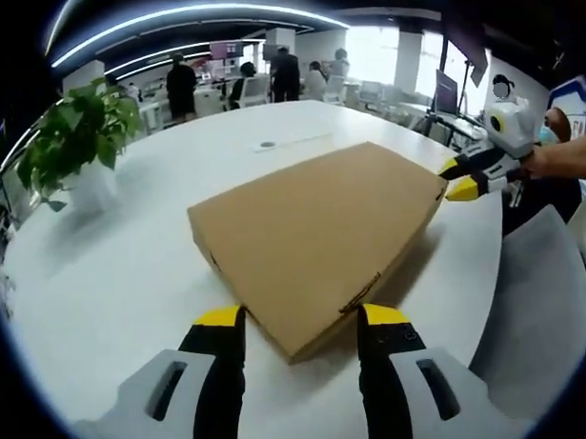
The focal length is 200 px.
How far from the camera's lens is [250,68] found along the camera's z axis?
6.574ft

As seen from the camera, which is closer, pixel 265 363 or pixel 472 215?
pixel 265 363

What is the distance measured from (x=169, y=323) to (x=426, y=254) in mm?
345

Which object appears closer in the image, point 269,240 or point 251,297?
point 251,297

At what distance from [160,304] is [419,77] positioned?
538.2cm

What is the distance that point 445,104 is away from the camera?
2.230ft

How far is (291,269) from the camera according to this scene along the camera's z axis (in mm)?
124

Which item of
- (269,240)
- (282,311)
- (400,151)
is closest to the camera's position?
(282,311)

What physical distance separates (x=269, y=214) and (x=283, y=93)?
10.387 ft

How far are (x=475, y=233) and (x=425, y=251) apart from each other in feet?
0.534

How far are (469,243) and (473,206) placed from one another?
0.160 m

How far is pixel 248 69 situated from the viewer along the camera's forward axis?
2.011 meters

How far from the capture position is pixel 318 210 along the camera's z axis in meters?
0.165

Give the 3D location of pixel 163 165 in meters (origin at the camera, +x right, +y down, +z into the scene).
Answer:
(-0.356, -0.146, 0.454)

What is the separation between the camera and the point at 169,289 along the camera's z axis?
202 millimetres

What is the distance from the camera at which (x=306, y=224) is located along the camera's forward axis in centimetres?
15.4

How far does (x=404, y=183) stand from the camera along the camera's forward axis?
210 millimetres

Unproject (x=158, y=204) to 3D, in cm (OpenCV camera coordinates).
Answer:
(-26.1, -2.9, 32.7)

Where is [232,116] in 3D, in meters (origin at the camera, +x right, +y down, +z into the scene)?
(-0.283, -0.467, 0.806)

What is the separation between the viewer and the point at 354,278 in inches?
4.72

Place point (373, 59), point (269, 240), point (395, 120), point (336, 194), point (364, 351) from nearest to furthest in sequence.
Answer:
point (364, 351) < point (269, 240) < point (336, 194) < point (395, 120) < point (373, 59)

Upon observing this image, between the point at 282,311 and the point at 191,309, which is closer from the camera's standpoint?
the point at 282,311

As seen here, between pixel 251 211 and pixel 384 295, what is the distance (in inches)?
6.75
